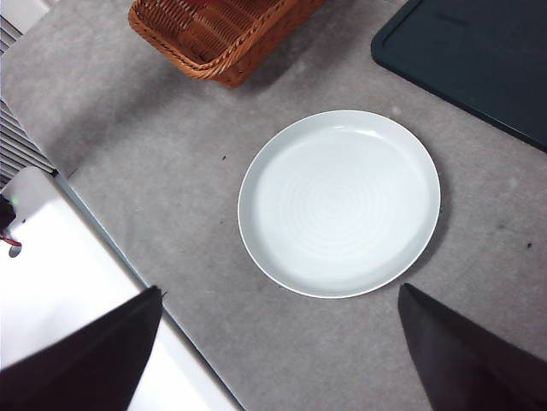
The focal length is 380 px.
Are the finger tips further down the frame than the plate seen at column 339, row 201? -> Yes.
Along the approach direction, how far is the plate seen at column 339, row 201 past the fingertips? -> About 23.8 cm.
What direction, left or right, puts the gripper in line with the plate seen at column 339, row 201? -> Pretty sure it's right.
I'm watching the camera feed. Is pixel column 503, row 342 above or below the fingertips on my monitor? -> In the shot, pixel column 503, row 342 is below the fingertips.
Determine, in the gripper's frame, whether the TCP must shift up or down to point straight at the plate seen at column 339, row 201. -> Move the gripper down.
